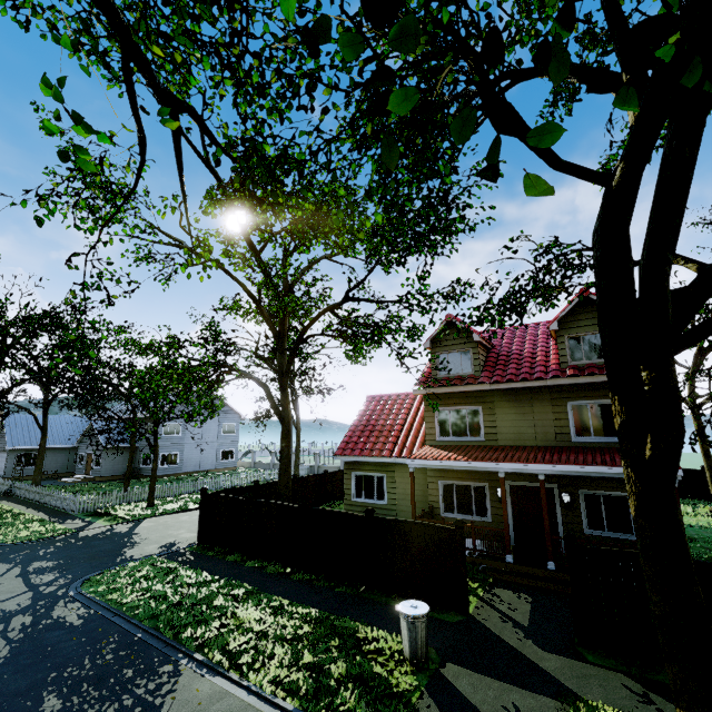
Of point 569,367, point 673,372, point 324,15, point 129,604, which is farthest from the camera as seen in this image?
point 569,367

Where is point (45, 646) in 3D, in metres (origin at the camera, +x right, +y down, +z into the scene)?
(-7.14, 6.68, 8.18)

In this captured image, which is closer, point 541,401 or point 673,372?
point 673,372

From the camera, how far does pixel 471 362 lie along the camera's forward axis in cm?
1500

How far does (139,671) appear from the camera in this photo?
7.31 m

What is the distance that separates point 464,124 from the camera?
1.65 meters

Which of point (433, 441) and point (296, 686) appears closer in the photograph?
point (296, 686)

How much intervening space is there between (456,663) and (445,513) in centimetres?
750

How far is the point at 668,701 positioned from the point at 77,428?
5152 centimetres

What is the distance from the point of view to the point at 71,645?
821 centimetres

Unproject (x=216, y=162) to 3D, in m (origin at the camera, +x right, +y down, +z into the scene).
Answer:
(-2.36, -3.26, 6.01)

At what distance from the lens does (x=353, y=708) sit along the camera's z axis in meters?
6.13

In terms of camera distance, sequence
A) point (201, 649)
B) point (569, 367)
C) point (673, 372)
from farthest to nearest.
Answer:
point (569, 367), point (201, 649), point (673, 372)

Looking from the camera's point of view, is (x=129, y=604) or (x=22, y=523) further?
(x=22, y=523)

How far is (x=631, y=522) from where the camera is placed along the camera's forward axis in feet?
37.3

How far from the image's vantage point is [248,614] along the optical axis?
9.21 m

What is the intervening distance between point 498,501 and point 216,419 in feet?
116

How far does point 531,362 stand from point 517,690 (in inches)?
413

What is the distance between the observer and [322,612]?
30.2 feet

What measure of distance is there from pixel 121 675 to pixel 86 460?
1488 inches

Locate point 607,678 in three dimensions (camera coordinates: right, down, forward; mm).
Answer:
(4789, 6121, 6766)

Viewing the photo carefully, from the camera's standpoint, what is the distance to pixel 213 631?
27.9ft

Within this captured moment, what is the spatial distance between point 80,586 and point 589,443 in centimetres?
1741
